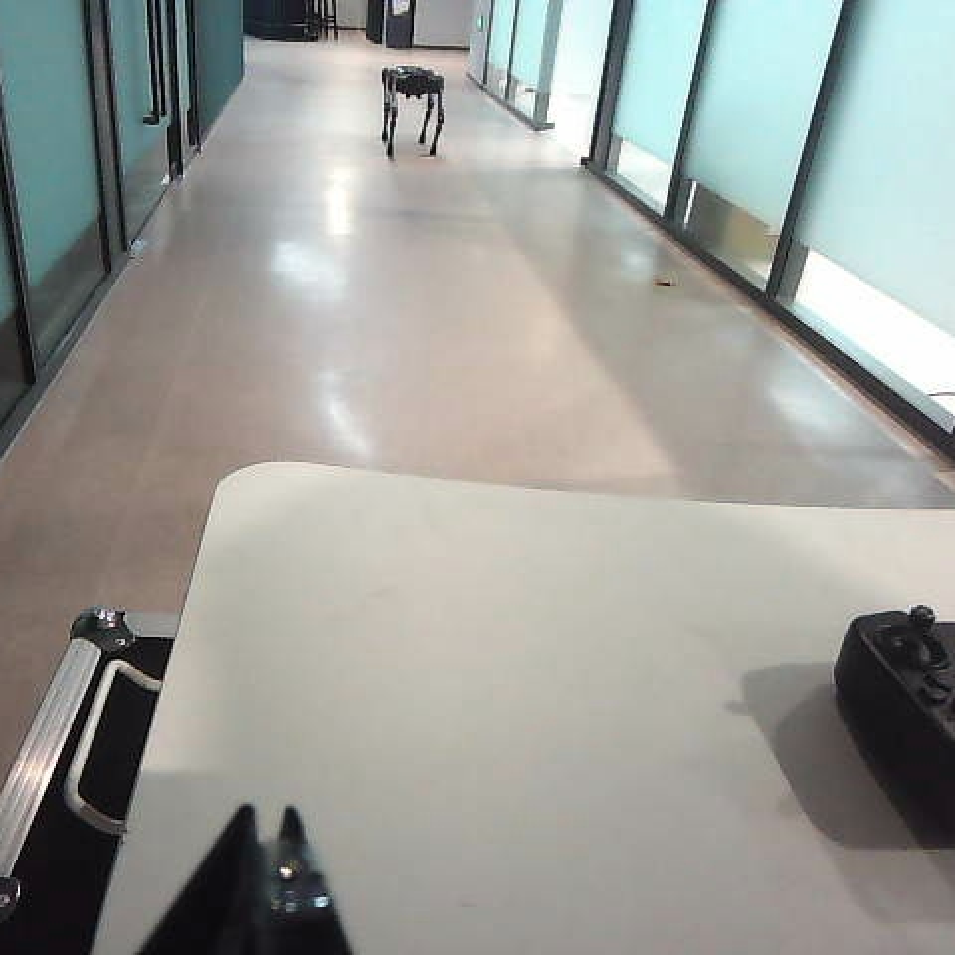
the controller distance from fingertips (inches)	15.5
